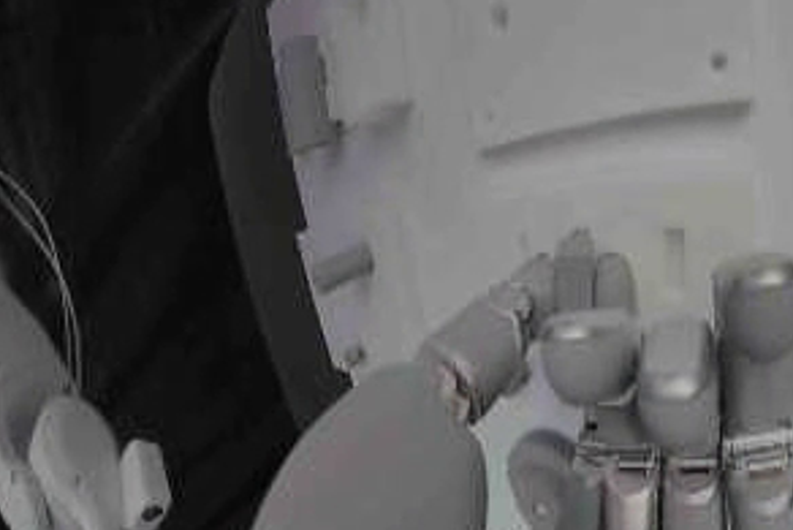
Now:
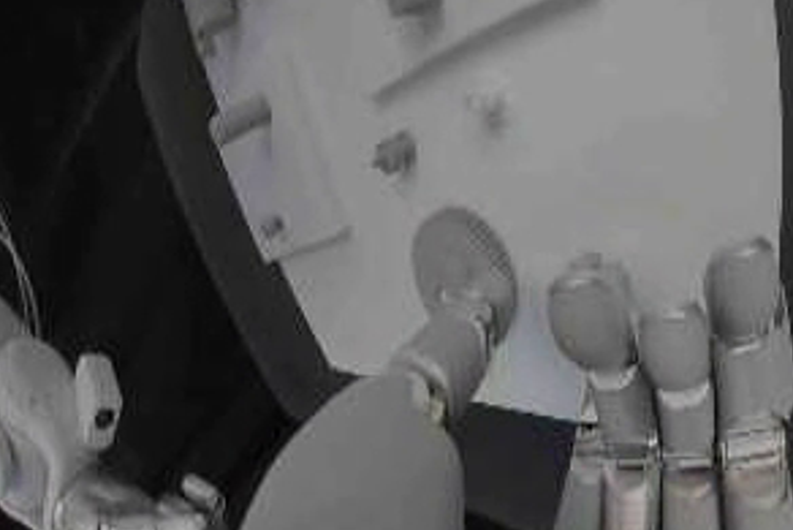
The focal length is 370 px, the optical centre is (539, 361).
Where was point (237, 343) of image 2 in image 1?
[263, 368]
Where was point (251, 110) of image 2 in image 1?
[351, 261]
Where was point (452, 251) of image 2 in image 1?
[556, 480]
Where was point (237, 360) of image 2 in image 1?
[261, 383]
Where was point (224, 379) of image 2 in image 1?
[245, 398]
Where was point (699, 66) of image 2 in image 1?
out of view
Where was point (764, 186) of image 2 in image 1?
out of view
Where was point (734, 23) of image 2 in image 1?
out of view
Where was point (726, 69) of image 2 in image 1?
out of view
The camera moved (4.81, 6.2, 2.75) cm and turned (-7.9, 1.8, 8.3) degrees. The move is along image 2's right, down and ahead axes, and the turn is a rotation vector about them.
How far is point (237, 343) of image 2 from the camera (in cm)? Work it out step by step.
Match in image 1: (263, 368)
Lens distortion: too large to triangulate
Estimated depth ≈ 98.1 cm
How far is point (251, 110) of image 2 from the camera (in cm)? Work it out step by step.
Match in image 1: (351, 261)
Lens distortion: too large to triangulate
Estimated depth ≈ 15.8 cm
